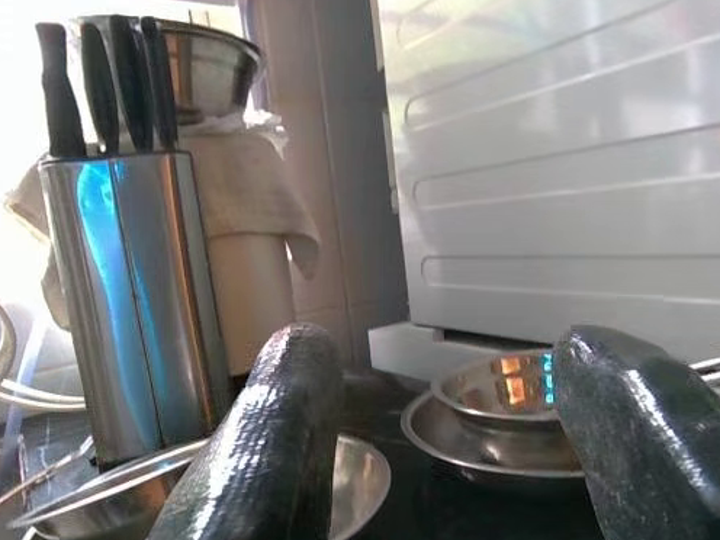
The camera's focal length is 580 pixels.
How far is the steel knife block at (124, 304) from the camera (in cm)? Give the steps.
Real span: about 10.5 cm
Edge pixels: (69, 315), (211, 289)
Span in the image = sqrt((211 - 69)^2 + (315 - 289)^2) = 144 px
Distance from the camera = focal length * real span / span in the image = 580 * 10.5 / 144 = 42.3 cm
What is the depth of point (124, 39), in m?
0.450
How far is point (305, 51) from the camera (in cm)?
78.8
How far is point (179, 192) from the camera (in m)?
0.444
